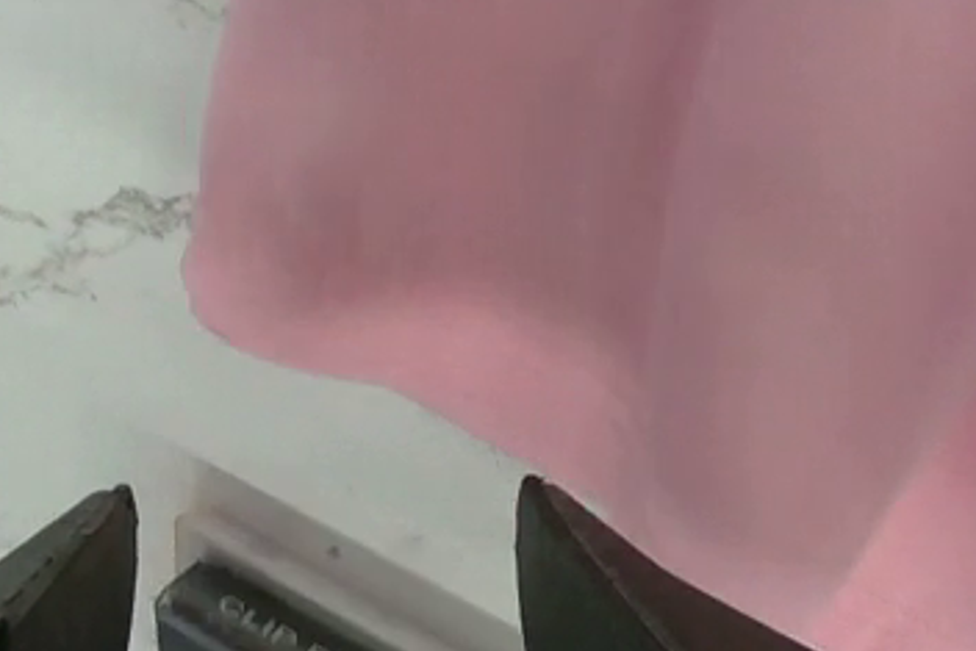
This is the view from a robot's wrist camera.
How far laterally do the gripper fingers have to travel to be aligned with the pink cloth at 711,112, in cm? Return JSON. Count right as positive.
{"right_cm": 5.9}
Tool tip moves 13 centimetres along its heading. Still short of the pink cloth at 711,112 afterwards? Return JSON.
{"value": false}
